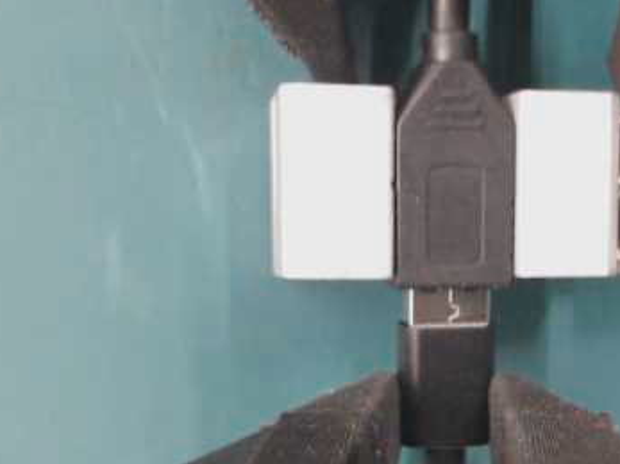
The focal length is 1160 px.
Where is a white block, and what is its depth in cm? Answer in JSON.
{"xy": [335, 131], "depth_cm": 16.1}
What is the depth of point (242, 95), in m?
0.17
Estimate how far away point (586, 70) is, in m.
0.18
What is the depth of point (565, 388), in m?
0.18
